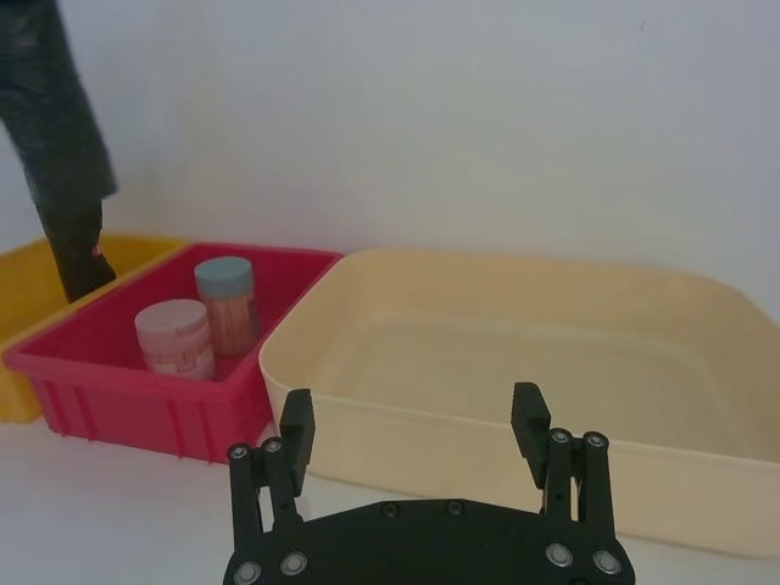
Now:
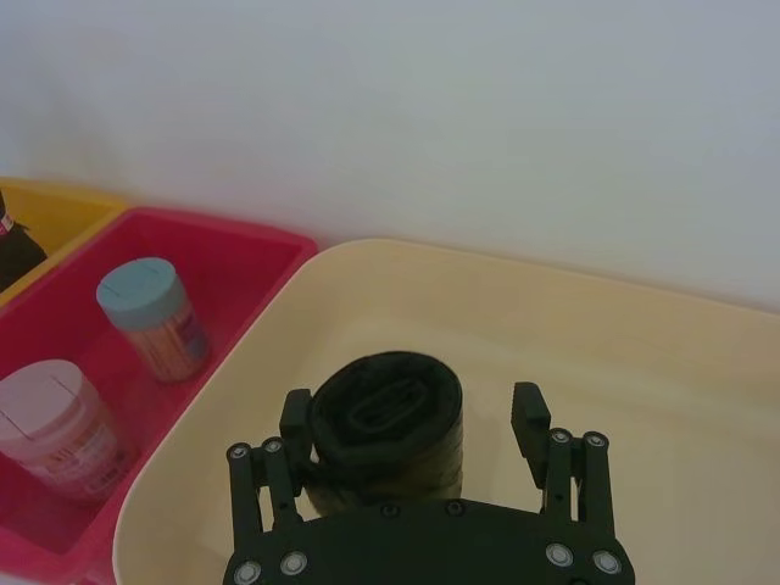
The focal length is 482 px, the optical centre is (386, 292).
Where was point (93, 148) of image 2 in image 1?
[162, 204]
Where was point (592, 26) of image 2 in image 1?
[513, 103]
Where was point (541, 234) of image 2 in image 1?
[496, 234]
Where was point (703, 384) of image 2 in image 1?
[611, 323]
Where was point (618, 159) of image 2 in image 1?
[536, 176]
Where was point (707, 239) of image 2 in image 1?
[593, 224]
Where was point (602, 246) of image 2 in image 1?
[534, 238]
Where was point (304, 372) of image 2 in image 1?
[338, 339]
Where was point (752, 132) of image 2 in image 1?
[600, 154]
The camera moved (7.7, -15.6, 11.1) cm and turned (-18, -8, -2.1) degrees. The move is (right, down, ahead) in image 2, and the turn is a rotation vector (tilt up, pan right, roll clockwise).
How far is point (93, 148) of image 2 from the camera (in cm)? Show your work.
In image 1: (162, 204)
Lens distortion: small
With the camera's turn undone = (162, 204) rotated by (18, 8, 2.1) degrees = (226, 34)
Parallax in x = 226 - 93 = 133 px
Pixels from centre = 226 - 386 = -160 px
Depth = (focal length · move right - pixels from centre · move ahead) / parallax = (482 · 7.7 - (-160) · 11.1) / 133 = (3711.4 - (-1776)) / 133 = 5487.4 / 133 = 41.3 cm
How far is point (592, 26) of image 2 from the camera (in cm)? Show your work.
In image 1: (513, 103)
Lens distortion: small
With the camera's turn undone = (513, 103) rotated by (18, 8, 2.1) degrees = (637, -115)
Parallax in y = -115 - 26 = -141 px
Pixels from centre = -115 - 292 = -407 px
Depth = (focal length · move down - pixels from centre · move ahead) / parallax = (482 · (-15.6) - (-407) · 11.1) / (-141) = (-7519.2 - (-4517.7)) / (-141) = -3001.5 / (-141) = 21.3 cm
